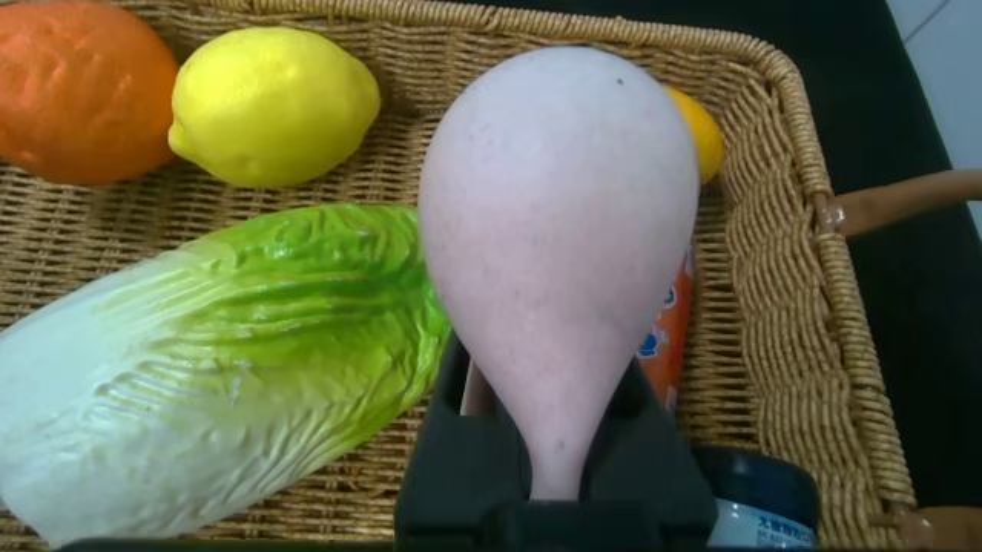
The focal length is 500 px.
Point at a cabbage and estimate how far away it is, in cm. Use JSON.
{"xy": [212, 370], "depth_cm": 14.5}
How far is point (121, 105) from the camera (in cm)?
19.8
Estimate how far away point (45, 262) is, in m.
0.23
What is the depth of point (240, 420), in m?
0.15
